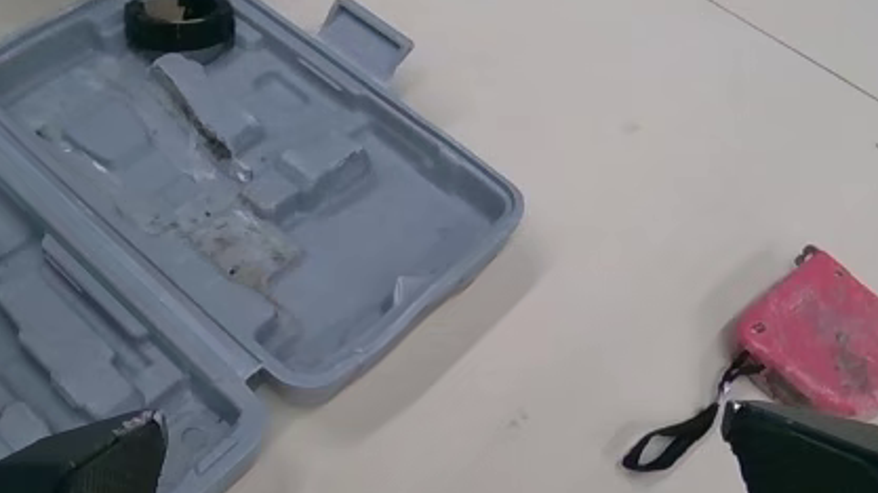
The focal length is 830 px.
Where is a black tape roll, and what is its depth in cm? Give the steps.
Pixel: (167, 24)
Endpoints: (125, 22), (234, 22)
Size in pixels = 234 - 125 = 109 px
Physical size ≈ 4.6 cm
Depth = focal length × physical size / size in pixels = 830 × 4.6 / 109 = 35.0 cm
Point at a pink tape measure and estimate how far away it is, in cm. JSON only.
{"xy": [817, 340], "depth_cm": 29.1}
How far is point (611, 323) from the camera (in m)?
0.301
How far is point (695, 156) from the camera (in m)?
0.352
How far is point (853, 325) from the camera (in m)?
0.296
